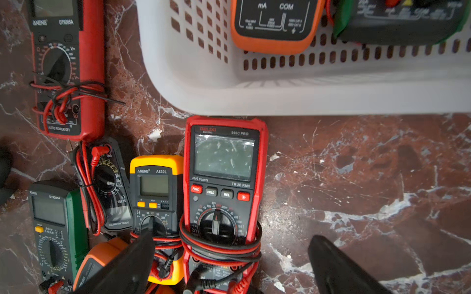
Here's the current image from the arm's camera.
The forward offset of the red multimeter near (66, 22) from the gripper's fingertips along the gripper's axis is 166 millimeters.
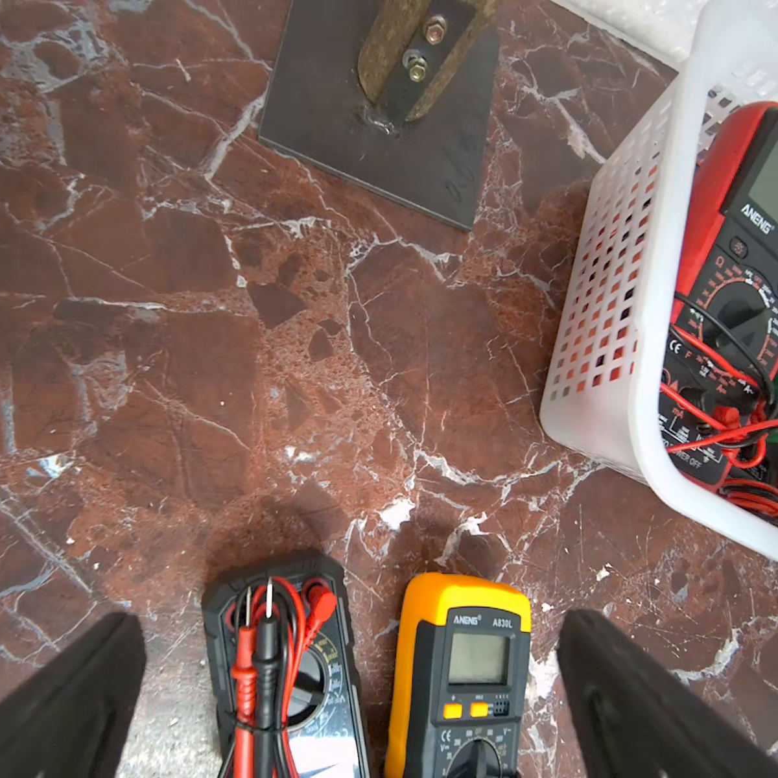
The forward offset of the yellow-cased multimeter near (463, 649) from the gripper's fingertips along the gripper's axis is 76 millimeters.
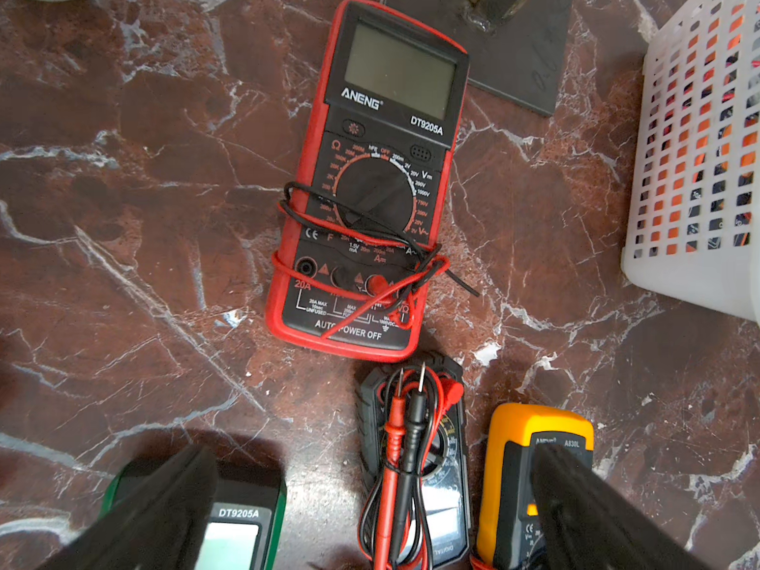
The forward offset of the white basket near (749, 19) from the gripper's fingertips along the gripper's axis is 172 millimeters.
